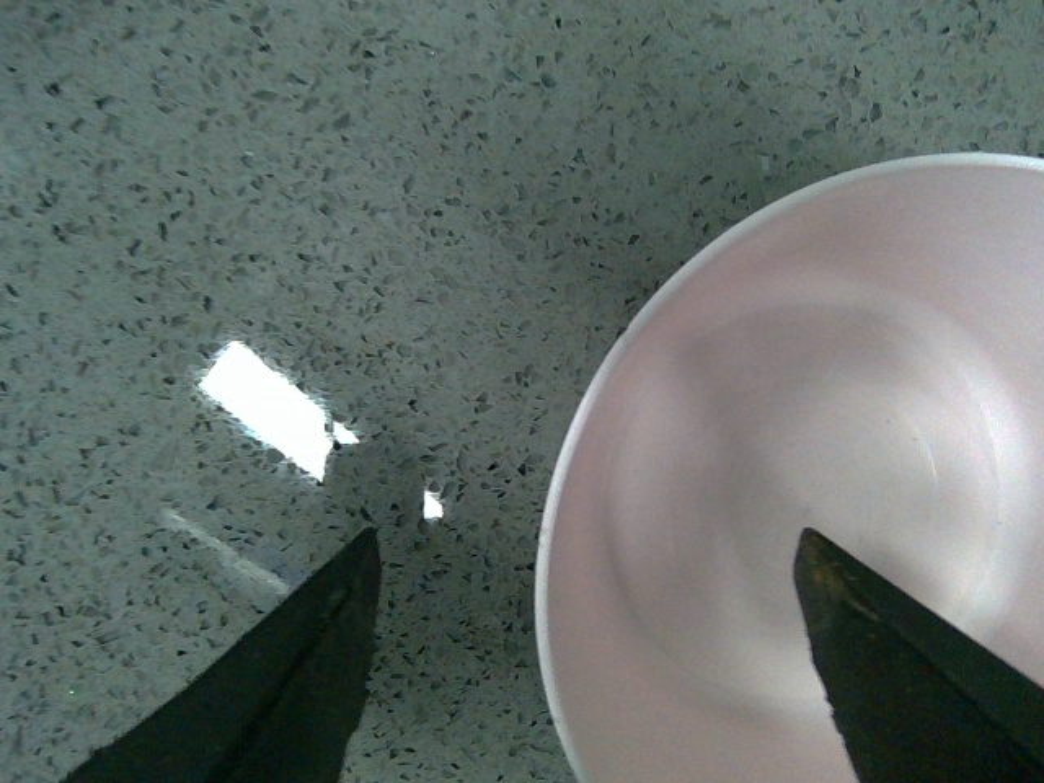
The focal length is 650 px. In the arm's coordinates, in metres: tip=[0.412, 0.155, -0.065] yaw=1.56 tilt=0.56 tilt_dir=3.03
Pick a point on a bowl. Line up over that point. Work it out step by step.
Bowl: at (832, 374)
Where the gripper would land: (552, 516)
Offset right in the image: about 0.055 m
Offset up in the image: about 0.030 m
Image right, in the arm's axes = (cos(yaw), sin(yaw)) = (cos(1.56), sin(1.56)) = (0.011, 1.000)
Image up, in the arm's axes = (-sin(yaw), cos(yaw)) = (-1.000, 0.011)
Move = offset right * image right + offset up * image up = 0.055 * (0.011, 1.000) + 0.030 * (-1.000, 0.011) = (-0.029, 0.055) m
Goal = tip + move = (0.412, 0.155) + (-0.029, 0.055) = (0.383, 0.210) m
Length of the move = sqrt((-0.029)^2 + 0.055^2) = 0.062 m
Lined up already (within 0.02 m)? 0.062 >= 0.02, so no
